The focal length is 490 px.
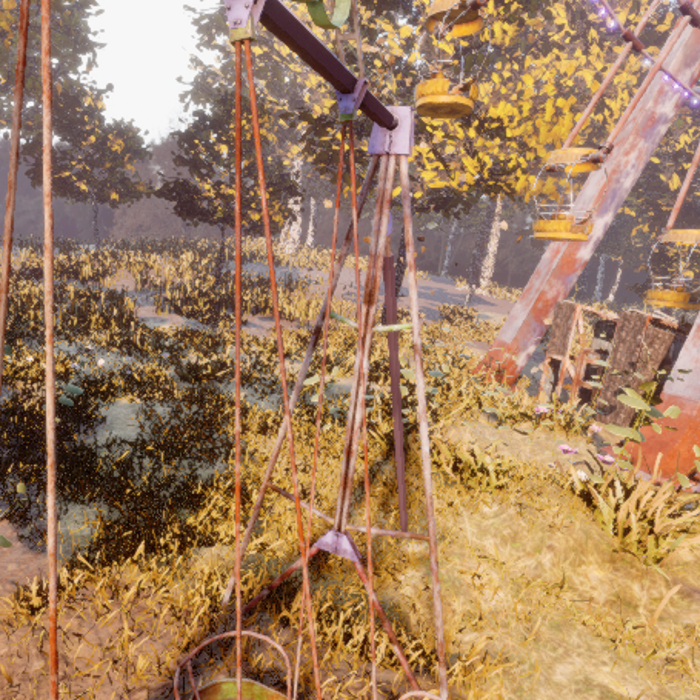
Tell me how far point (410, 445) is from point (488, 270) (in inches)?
1948

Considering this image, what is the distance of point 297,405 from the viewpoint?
14.5 meters

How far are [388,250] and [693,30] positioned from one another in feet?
69.7

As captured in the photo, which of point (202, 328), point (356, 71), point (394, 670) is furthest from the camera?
point (356, 71)

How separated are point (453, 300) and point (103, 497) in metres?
38.2

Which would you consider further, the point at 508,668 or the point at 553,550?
the point at 553,550

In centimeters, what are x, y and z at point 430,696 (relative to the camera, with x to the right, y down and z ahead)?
(65, 284, 396)

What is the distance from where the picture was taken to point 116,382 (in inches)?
564

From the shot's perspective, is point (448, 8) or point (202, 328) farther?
point (202, 328)

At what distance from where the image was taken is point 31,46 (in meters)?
31.8

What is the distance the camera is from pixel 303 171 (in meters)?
68.7

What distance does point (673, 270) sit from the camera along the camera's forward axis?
4087cm

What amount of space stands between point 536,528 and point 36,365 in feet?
44.5

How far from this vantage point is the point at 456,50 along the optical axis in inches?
950

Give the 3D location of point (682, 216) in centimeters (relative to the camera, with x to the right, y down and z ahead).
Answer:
(2846, -1140, 4419)

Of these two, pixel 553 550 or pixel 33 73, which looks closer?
pixel 553 550

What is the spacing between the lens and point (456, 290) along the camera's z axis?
5355 centimetres

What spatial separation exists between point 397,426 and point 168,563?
3818 mm

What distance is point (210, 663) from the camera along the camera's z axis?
5.57 metres

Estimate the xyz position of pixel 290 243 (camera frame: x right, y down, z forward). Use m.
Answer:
(-7.80, -13.46, 63.26)

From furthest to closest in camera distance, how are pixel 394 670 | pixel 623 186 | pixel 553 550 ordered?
pixel 623 186 → pixel 553 550 → pixel 394 670

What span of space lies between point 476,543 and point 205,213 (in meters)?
25.0

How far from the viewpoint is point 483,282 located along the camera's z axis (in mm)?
57132
